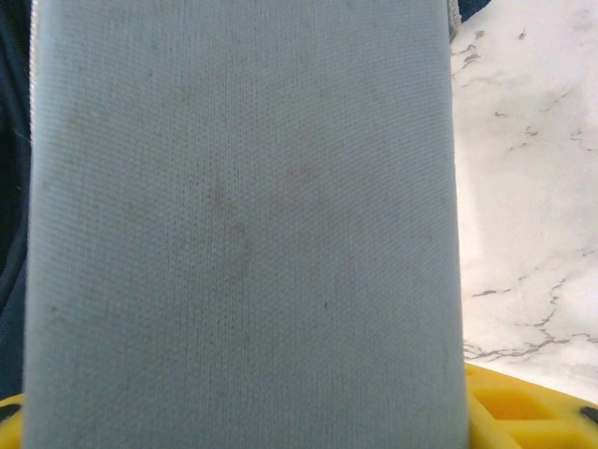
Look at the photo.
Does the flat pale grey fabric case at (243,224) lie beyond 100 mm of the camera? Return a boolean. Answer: False
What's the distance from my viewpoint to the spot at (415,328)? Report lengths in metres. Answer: Around 0.060 m
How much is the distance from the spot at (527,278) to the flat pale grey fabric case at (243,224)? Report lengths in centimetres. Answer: Around 13.8 cm
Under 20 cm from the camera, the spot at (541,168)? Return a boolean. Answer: True
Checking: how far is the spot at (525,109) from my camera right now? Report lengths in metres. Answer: Around 0.149 m
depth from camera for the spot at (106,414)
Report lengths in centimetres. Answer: Around 5.0 cm
